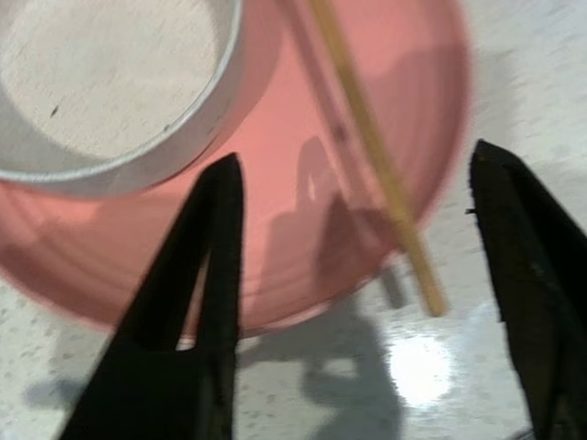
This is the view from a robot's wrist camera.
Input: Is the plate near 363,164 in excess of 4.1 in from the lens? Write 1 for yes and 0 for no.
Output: 1
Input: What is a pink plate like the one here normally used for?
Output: Serving or holding food
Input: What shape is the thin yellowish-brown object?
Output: It is a long, straight, narrow stick.
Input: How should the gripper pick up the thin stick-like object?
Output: Close the fingers gently across its narrow width, taking care not to snap it or tip what it rests on.
